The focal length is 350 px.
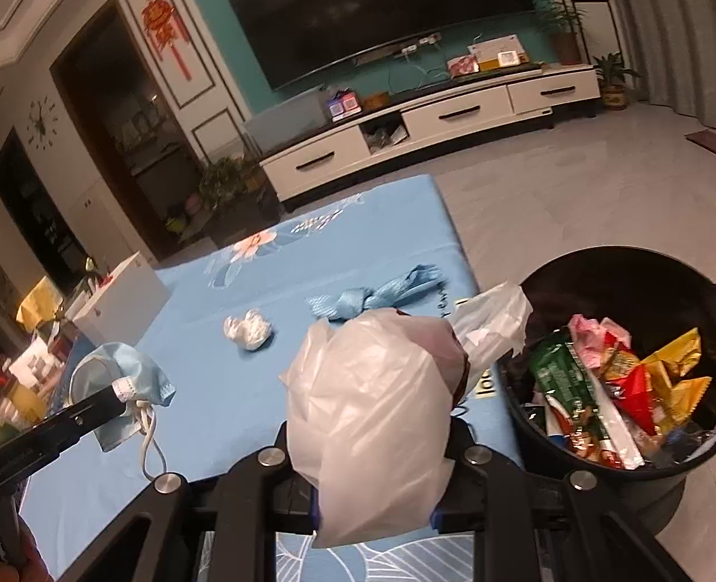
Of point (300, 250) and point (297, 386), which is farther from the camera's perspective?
point (300, 250)

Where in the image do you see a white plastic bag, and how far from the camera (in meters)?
[370, 415], 0.075 meters

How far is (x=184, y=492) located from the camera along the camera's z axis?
6.2cm

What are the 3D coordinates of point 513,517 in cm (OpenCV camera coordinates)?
(3.1, 4.5, 5.5)

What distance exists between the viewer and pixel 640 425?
0.195 metres

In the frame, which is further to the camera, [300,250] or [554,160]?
[554,160]

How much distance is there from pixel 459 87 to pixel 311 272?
1.598m

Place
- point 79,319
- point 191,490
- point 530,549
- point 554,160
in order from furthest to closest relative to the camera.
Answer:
point 554,160 > point 79,319 > point 191,490 > point 530,549

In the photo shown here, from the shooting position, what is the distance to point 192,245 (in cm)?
270.8

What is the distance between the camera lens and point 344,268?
0.442 metres

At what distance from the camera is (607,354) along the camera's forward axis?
0.239 meters

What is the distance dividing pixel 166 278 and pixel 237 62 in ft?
5.665

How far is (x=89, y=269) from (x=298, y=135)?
1.496 m

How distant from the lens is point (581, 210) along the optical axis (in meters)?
0.984

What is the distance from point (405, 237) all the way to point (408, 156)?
156.5cm

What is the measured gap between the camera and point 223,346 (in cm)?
42.1

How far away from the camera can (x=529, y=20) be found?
1.444m

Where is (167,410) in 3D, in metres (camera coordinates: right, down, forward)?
(-0.237, 0.144, 0.369)
